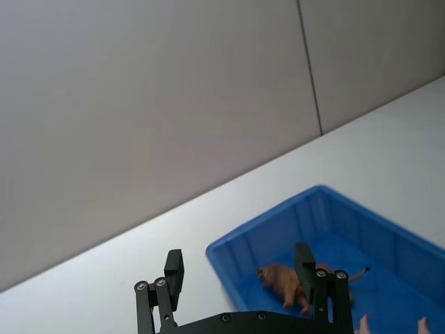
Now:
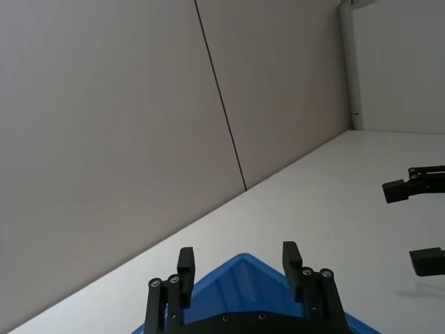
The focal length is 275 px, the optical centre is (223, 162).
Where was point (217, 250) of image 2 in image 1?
[292, 187]
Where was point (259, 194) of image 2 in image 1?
[336, 140]
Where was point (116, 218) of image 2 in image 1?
[201, 152]
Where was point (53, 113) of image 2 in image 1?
[152, 54]
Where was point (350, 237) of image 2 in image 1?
[435, 183]
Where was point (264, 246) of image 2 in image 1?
[339, 186]
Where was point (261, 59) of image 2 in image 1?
out of view
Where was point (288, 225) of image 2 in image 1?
[365, 168]
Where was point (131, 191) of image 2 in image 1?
[214, 128]
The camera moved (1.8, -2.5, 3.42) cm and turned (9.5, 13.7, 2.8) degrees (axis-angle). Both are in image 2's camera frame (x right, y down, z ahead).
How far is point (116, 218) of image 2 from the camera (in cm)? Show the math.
Match in image 1: (201, 152)
Lens distortion: small
Without the rotation = (201, 152) rotated by (-9.5, -13.7, -2.8) degrees = (132, 201)
Shift in y = 201 - 218 = -17 px
Pixels from centre = 201 - 162 = 39 px
Depth = (focal length * move down - pixels from centre * move ahead) / shift = (275 * (-2.5) - 39 * 3.42) / (-17) = (-687.5 - 133.38) / (-17) = -820.88 / (-17) = 48.3 cm
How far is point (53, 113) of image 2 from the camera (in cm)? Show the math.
Match in image 1: (152, 54)
Lens distortion: small
Without the rotation = (152, 54) rotated by (-9.5, -13.7, -2.8) degrees = (77, 102)
Shift in x = 77 - 53 = 24 px
Pixels from centre = 77 - 223 = -146 px
Depth = (focal length * move right - pixels from centre * move ahead) / shift = (275 * 1.8 - (-146) * 3.42) / 24 = (495 - (-499.32)) / 24 = 994.32 / 24 = 41.4 cm
